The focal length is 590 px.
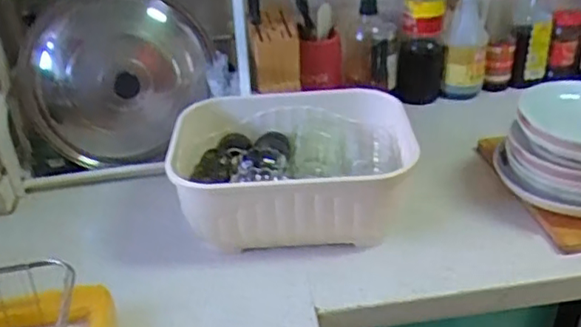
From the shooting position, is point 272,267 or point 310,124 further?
point 310,124

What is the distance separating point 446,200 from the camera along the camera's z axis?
2.697 ft

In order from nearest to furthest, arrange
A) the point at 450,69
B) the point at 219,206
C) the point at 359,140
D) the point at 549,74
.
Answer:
the point at 219,206, the point at 359,140, the point at 450,69, the point at 549,74

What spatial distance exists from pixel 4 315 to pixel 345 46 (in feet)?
2.301

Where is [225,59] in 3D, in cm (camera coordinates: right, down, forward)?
(-10.8, -17.1, 97.6)

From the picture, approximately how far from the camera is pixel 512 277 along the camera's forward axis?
0.760 metres

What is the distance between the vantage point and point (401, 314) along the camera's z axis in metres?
0.743

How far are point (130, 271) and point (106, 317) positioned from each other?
0.111 metres

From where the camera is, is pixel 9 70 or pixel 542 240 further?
pixel 9 70

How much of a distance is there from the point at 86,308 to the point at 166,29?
0.482 metres

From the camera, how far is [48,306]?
0.679 m

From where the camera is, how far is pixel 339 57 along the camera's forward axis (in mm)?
1100

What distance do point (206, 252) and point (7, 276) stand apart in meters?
0.256

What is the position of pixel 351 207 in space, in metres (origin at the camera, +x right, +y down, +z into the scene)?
(0.077, 0.055, 0.743)

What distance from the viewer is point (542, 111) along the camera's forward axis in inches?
35.14

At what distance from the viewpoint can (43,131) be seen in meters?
0.936

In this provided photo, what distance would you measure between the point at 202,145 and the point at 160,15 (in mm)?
233

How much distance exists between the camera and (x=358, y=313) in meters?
0.729

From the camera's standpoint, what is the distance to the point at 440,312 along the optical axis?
766 mm

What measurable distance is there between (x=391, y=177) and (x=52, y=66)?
56.4cm

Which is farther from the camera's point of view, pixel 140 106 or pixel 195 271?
pixel 140 106

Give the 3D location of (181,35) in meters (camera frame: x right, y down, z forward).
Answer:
(-0.179, -0.210, 0.969)

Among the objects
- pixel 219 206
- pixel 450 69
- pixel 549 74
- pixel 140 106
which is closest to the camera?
pixel 219 206
